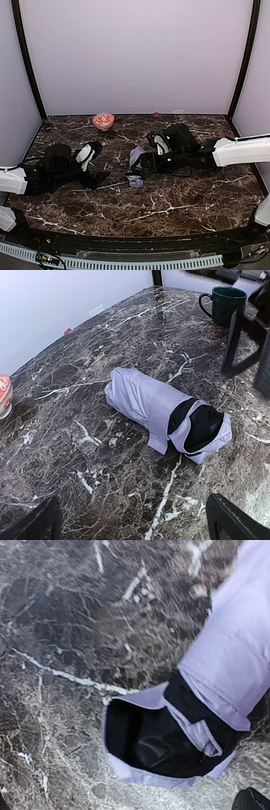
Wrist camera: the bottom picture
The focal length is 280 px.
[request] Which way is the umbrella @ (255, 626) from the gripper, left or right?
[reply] For alignment with the umbrella @ (255, 626), the direction of travel is right.
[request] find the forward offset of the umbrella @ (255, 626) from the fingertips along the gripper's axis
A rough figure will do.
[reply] The axial distance from the jaws to the umbrella @ (255, 626) is 0.06 metres.
